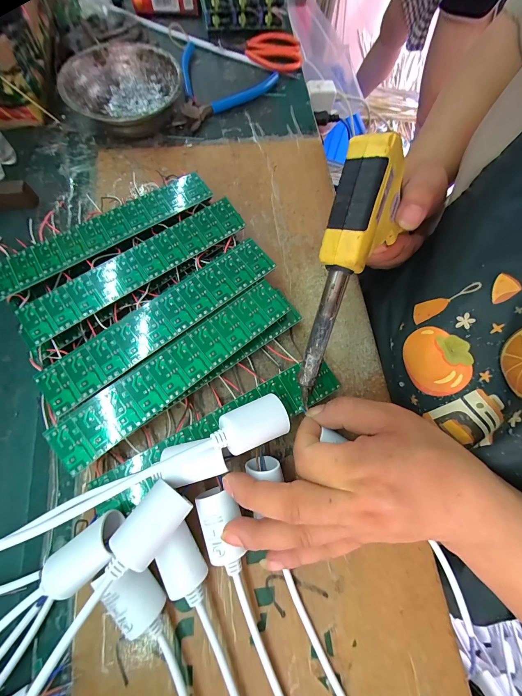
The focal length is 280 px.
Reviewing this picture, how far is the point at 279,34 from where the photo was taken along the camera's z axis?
1.289 feet

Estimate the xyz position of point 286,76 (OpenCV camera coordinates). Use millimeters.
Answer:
(34, -365, 376)

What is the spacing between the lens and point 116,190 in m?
0.303

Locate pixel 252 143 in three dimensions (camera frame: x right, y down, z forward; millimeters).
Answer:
(-10, -245, 335)

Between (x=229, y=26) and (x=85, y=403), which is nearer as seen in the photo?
(x=85, y=403)

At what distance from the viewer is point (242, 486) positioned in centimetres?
17.9

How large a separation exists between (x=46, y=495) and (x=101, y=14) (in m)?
0.578

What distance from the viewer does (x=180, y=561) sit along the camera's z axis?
0.599 ft

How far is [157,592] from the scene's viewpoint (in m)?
0.181

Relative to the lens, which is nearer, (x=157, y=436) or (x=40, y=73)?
(x=157, y=436)

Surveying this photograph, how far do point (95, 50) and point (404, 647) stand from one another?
0.630 m

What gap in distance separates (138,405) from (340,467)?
0.484 feet

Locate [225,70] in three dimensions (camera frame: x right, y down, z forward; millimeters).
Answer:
(-48, -380, 384)

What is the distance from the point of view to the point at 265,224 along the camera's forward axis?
0.299 meters

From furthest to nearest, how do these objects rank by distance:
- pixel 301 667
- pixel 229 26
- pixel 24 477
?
pixel 229 26 > pixel 24 477 > pixel 301 667

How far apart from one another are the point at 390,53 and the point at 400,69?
887mm

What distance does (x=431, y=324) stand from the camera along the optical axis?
20.4 centimetres

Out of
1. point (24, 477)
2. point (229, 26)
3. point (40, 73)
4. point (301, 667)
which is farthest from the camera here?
point (229, 26)

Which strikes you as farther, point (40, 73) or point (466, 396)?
point (40, 73)

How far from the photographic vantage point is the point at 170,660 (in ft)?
0.587

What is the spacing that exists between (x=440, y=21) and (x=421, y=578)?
4.189 ft

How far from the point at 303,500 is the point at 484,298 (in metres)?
0.171

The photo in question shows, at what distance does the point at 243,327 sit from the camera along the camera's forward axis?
23.2 cm
